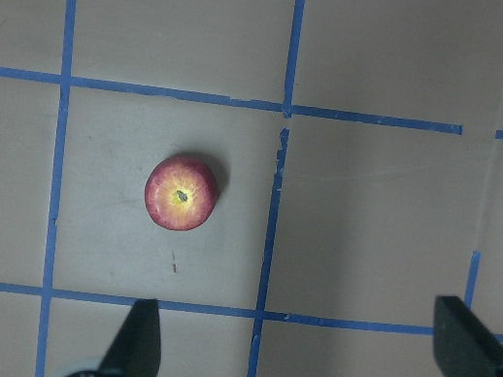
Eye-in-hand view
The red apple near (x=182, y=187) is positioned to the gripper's left.
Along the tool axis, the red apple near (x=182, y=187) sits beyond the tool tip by 27 centimeters.
